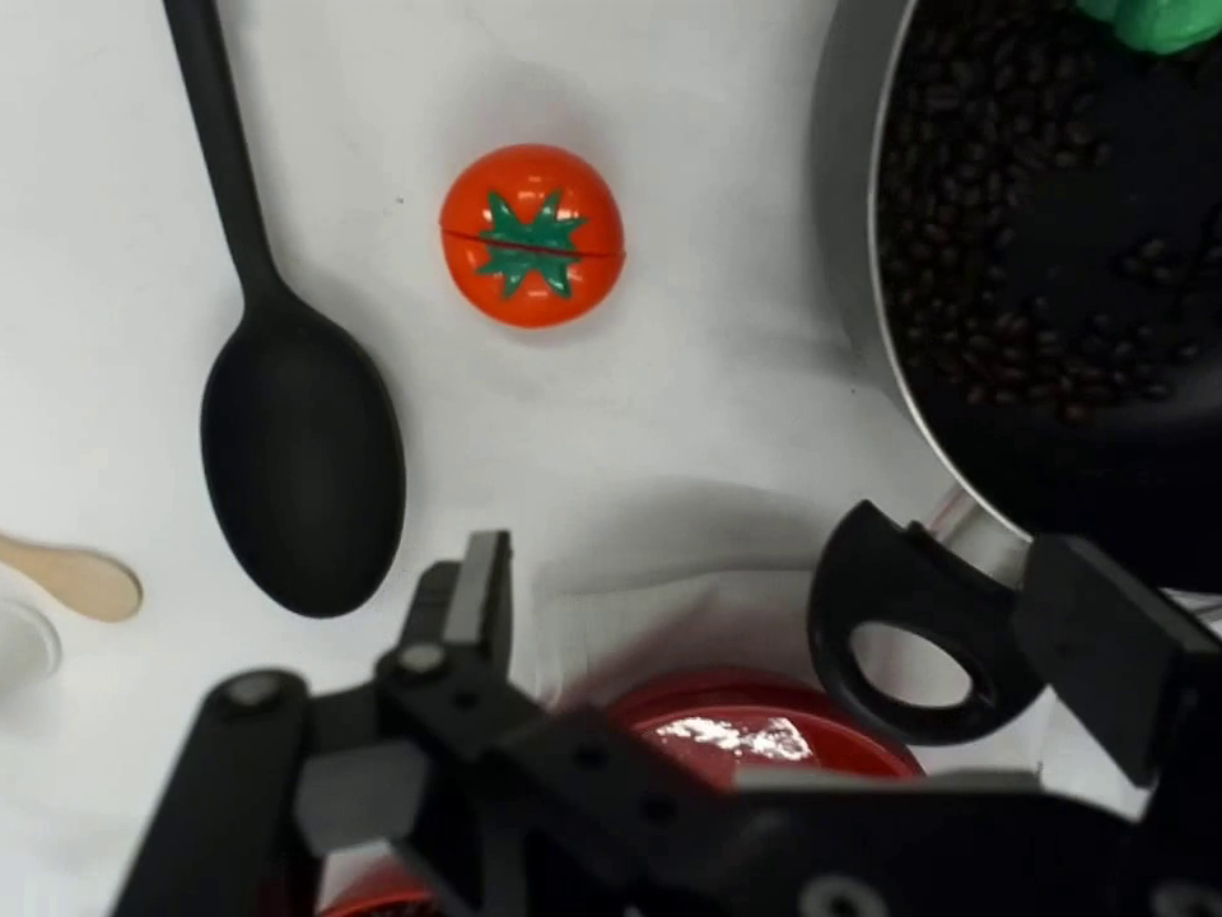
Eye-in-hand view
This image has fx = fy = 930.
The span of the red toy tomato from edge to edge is 0.05 metres.
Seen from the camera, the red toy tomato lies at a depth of 0.28 metres.
